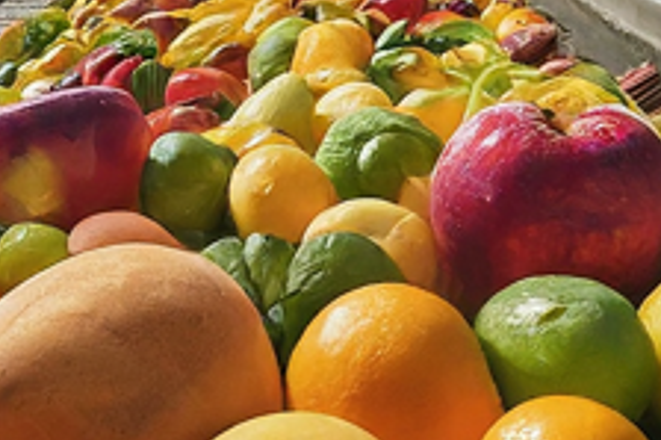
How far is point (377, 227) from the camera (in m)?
0.432
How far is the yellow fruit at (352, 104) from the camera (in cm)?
59.3
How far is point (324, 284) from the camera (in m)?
0.379
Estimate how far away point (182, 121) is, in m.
0.598
